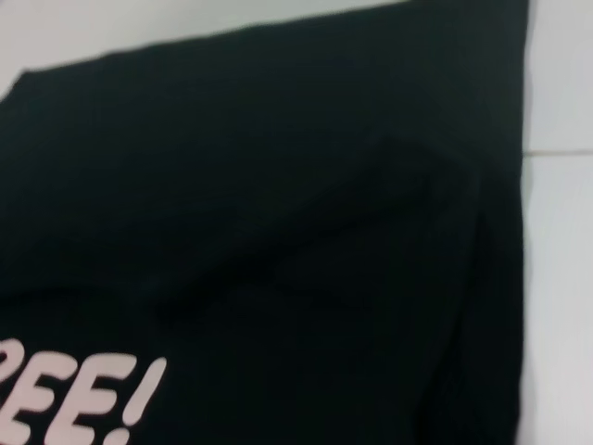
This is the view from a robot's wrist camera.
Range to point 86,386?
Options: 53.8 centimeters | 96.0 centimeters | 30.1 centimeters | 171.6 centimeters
30.1 centimeters

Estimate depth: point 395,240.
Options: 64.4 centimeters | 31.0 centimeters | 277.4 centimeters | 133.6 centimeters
31.0 centimeters

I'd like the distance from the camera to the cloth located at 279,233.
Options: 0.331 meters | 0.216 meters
0.331 meters

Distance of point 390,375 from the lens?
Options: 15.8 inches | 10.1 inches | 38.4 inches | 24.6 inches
10.1 inches

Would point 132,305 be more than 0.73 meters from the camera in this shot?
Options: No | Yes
No

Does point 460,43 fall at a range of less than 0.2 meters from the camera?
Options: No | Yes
No

